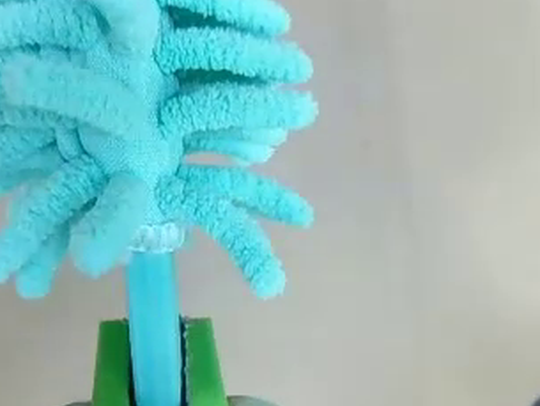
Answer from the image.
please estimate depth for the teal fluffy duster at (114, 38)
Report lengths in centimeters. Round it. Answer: Roughly 9 cm.
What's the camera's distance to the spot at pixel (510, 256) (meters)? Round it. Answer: It's about 0.48 m away.
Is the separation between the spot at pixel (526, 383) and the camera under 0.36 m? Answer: no
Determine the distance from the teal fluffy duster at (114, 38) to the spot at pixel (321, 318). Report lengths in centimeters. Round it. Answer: That's roughly 33 cm.
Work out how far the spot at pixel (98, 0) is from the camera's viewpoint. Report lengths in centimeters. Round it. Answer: Depth: 9 cm.
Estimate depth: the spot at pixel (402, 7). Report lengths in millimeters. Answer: It's roughly 416 mm from the lens.
